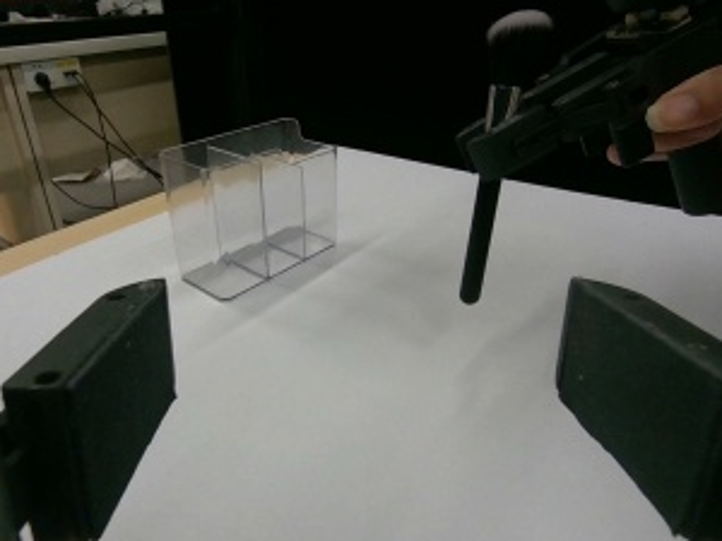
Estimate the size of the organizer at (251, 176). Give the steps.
Actual span ≈ 13.0 cm
Edges: (174, 230), (335, 187)
Apparent span = √((335 - 174)² + (230 - 187)²) = 167 px
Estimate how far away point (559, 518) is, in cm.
22.8
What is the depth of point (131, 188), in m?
1.93
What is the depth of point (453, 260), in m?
0.43
